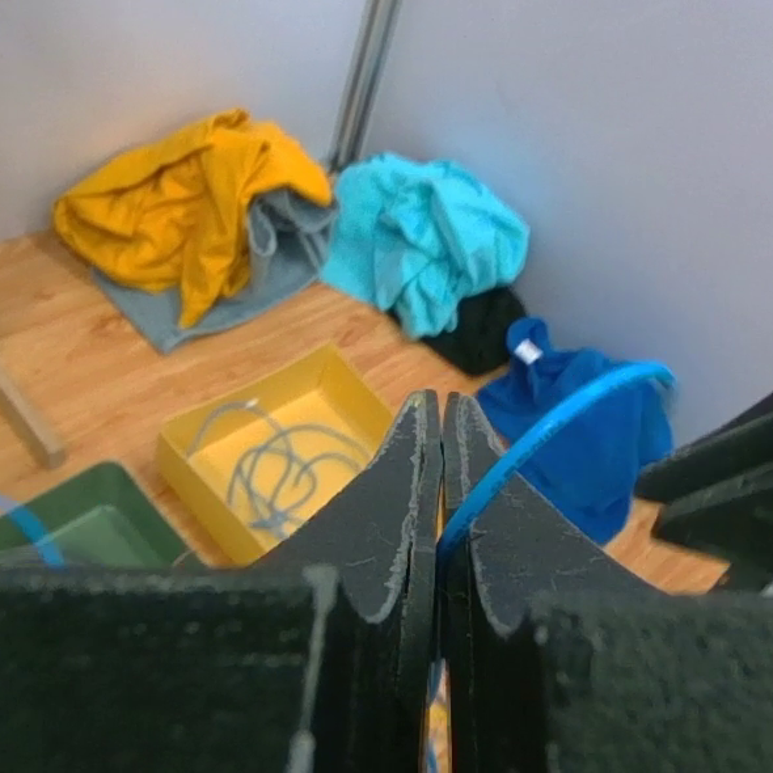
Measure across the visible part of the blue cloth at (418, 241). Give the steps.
Physical size ≈ 18.4 cm
Edge pixels: (377, 307), (464, 170)
Apparent size = √((464 − 377)² + (307 − 170)²) = 162 px
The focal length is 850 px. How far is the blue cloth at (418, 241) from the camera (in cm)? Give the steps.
Depth = focal length × physical size / apparent size = 850 × 18.4 / 162 = 96.5 cm
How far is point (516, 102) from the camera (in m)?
0.934
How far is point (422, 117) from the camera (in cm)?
104.0
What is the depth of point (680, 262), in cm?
86.0
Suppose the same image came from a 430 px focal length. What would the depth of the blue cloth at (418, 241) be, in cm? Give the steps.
Depth = focal length × physical size / apparent size = 430 × 18.4 / 162 = 48.8 cm
